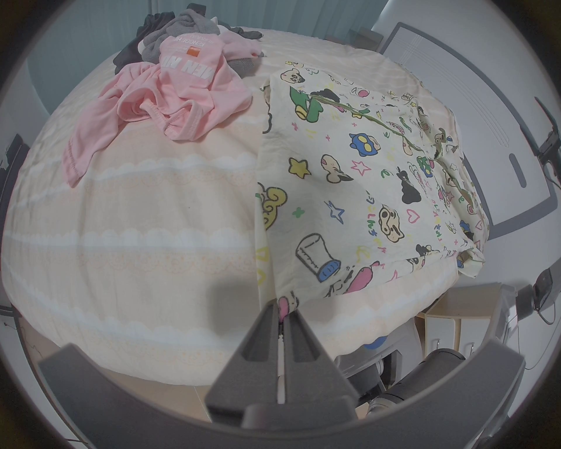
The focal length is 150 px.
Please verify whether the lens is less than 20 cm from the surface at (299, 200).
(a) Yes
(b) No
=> a
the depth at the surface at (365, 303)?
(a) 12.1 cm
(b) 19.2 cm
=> a
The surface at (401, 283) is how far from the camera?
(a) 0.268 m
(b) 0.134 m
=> b
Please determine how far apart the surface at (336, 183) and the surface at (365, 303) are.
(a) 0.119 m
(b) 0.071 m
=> a
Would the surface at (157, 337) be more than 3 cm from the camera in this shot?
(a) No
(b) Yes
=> b
